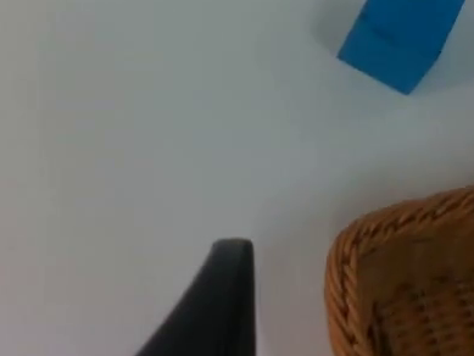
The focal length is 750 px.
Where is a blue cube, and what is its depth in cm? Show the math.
Pixel: (401, 26)
Opposite edges: (363, 6), (443, 48)
Apparent span = sqrt((443 - 363)^2 + (48 - 6)^2) = 90 px
Real span: about 4.9 cm
Distance = focal length * real span / apparent span = 750 * 4.9 / 90 = 40.8 cm
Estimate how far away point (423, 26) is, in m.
0.41
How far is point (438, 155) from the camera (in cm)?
43.3
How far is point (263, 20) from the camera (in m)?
0.46
